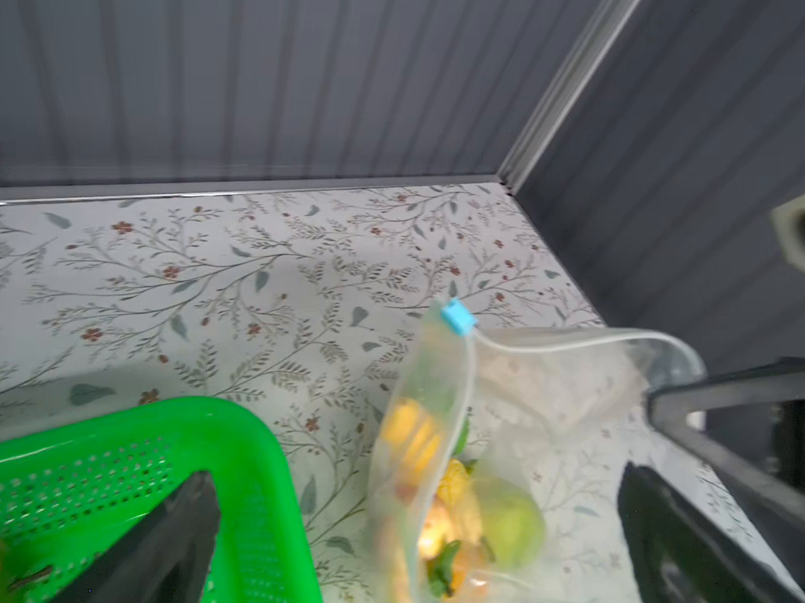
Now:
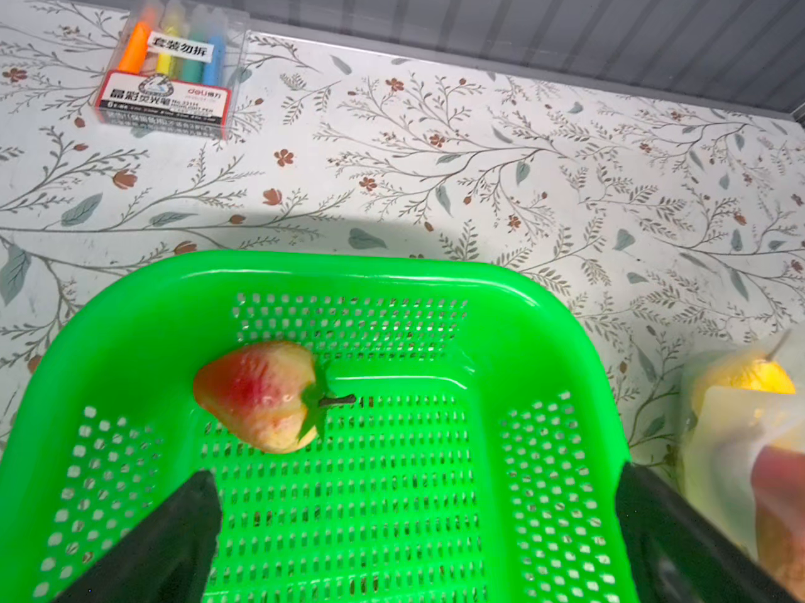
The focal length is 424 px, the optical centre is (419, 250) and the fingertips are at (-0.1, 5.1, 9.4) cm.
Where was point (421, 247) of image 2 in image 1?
[155, 381]
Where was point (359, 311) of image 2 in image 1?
[48, 482]
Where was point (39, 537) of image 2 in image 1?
out of view
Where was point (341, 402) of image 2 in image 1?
[38, 577]
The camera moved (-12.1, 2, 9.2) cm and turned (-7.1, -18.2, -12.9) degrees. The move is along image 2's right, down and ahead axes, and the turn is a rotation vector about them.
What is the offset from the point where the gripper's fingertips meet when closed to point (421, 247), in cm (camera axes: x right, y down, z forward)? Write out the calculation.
Same point in image 1: (155, 381)
Lens distortion: small
Without the rotation = (155, 381) rotated by (7.1, 18.2, 12.9) degrees = (305, 274)
Parallax in x = 305 - 421 = -116 px
Pixels from centre = 305 - 419 = -114 px
Depth = (focal length × move right - pixels from centre × move ahead) / parallax = (424 × (-12.1) - (-114) × 9.2) / (-116) = (-5130.4 - (-1048.8)) / (-116) = -4081.6 / (-116) = 35.2 cm
Right of the camera = (x - centre x) × depth / focal length = (421 - 419) × 35.2 / 424 = 0.2 cm
Down from the camera = (y - centre y) × depth / focal length = (247 - 250) × 35.2 / 424 = -0.2 cm
Offset = (right, down, depth) - fingertips = (0.2, -0.2, 35.2) - (-0.1, 5.1, 9.4) = (0.3, -5.3, 25.8) cm
Between the fingers? no
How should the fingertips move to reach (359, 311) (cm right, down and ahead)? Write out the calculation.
Same point in image 1: (48, 482)
Lens distortion: small
Without the rotation = (48, 482) rotated by (7.1, 18.2, 12.9) degrees = (222, 328)
Parallax in x = 222 - 359 = -137 px
Pixels from centre = 222 - 419 = -197 px
Depth = (focal length × move right - pixels from centre × move ahead) / parallax = (424 × (-12.1) - (-197) × 9.2) / (-137) = (-5130.4 - (-1812.4)) / (-137) = -3318 / (-137) = 24.2 cm
Right of the camera ≈ -3.4 cm
Down from the camera ≈ 3.3 cm
Offset = (right, down, depth) - fingertips = (-3.4, 3.3, 24.2) - (-0.1, 5.1, 9.4) = (-3.3, -1.8, 14.8) cm
Between the fingers? no
